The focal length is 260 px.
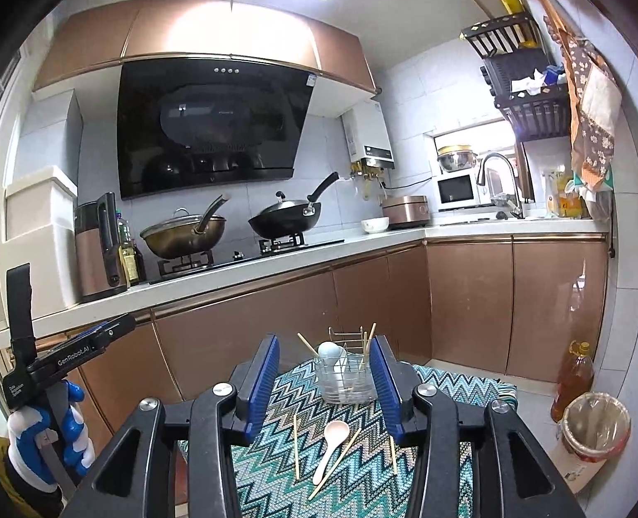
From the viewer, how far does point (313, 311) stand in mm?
789

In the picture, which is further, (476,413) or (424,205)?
(424,205)

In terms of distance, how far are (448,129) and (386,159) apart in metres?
0.516

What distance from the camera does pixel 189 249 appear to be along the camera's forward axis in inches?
30.79

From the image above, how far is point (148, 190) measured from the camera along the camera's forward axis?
914 mm

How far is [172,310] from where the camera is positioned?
1.780 feet

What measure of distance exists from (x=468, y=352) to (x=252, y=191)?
4.544 ft

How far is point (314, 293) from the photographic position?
2.610 ft

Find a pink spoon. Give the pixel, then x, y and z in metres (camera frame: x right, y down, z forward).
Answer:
[329,449], at (0.017, 0.345, 0.370)

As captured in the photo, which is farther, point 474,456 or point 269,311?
point 269,311

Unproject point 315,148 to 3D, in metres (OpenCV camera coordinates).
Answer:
(-0.023, -0.707, 1.522)

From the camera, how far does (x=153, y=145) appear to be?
80.1 centimetres

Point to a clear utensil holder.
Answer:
[347,383]

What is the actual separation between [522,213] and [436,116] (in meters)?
0.918

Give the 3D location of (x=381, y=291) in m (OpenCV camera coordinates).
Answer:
(0.247, 0.129, 0.984)

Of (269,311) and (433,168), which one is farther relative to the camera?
(433,168)

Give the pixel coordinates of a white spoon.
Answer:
(331, 352)

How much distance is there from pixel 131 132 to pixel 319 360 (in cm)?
104.6

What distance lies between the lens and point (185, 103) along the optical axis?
0.742 meters

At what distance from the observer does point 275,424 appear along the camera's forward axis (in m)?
0.469
